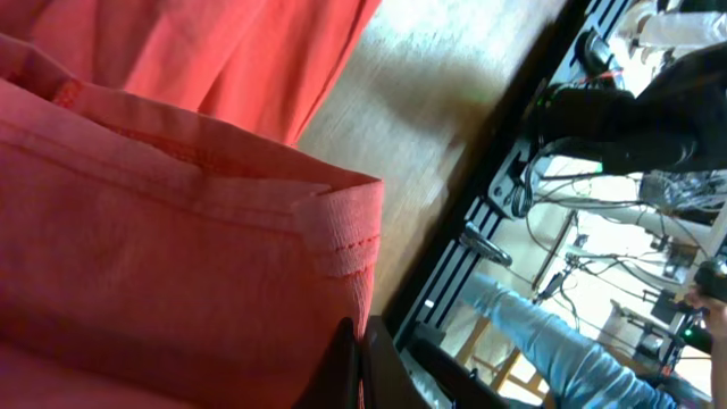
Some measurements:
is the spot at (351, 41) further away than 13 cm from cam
Yes
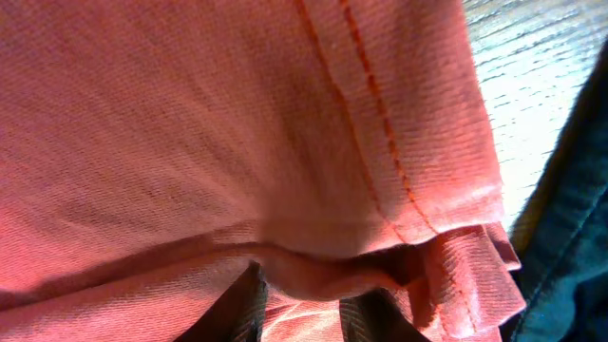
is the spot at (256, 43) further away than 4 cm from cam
Yes
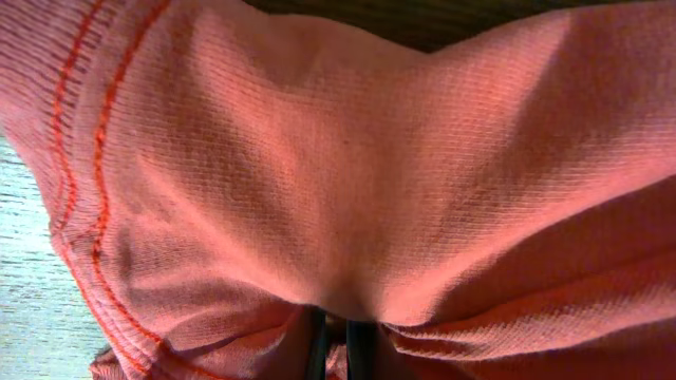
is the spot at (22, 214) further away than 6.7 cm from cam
Yes
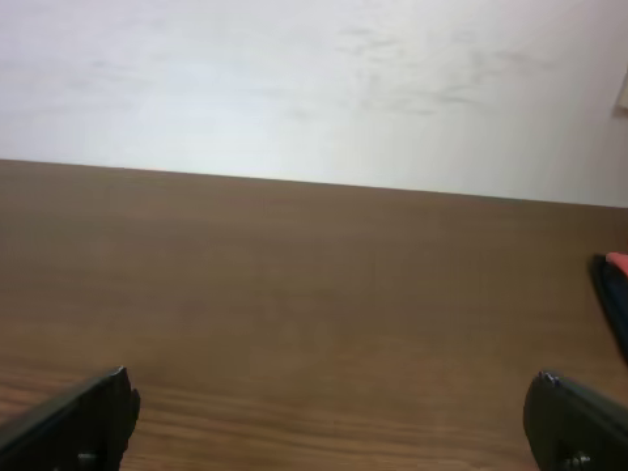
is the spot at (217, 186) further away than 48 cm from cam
Yes
